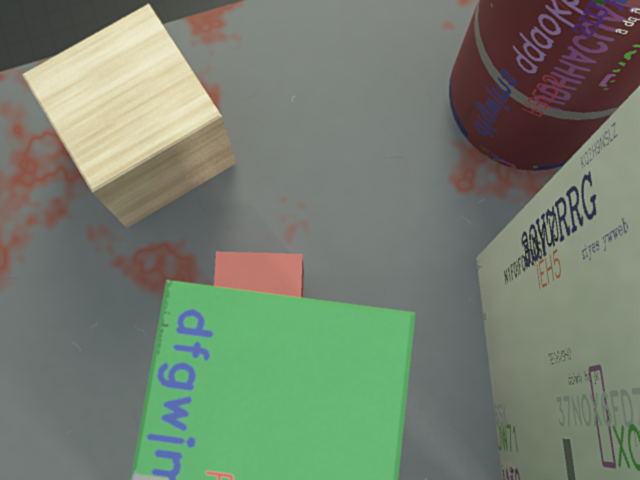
Can you tell if the cube @ (133, 116) is more than 400 mm away from the camera?
No
Identify whichever of the point at (534, 359) and the point at (472, 143) lies farther from the camera.
My answer is the point at (472, 143).
Am I right that the point at (30, 329) is closer to the camera than the point at (637, 131), or not?
No
Find the depth of the point at (533, 73).
It's about 243 mm away.
Please estimate how far the cube @ (133, 116) lies from the point at (472, 143).
It comes to 133 mm.
When you look at this picture and think about how far things are from the camera, which would you say is nearer, the point at (502, 433) or the point at (208, 367)?
Pretty sure it's the point at (208, 367).
How distant is the point at (534, 359) from the point at (502, 433)?
~59 mm
